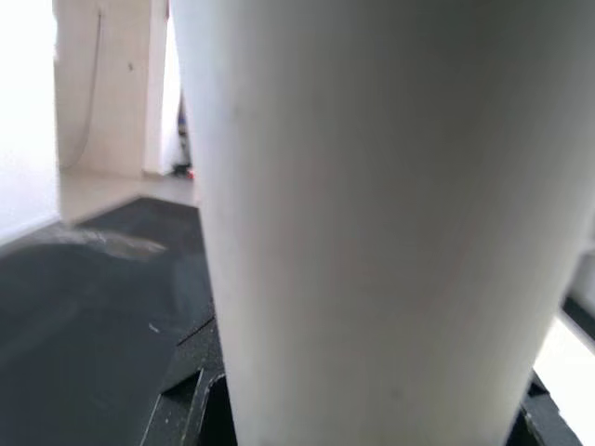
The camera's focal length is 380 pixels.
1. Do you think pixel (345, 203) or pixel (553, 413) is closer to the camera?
pixel (345, 203)
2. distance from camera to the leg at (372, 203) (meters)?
0.040
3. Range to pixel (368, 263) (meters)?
0.043
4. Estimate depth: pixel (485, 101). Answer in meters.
0.036
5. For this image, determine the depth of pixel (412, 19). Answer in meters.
0.033
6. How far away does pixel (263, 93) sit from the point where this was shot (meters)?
0.039
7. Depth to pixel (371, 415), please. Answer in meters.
0.053
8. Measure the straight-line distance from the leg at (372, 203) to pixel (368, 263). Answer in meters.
0.007
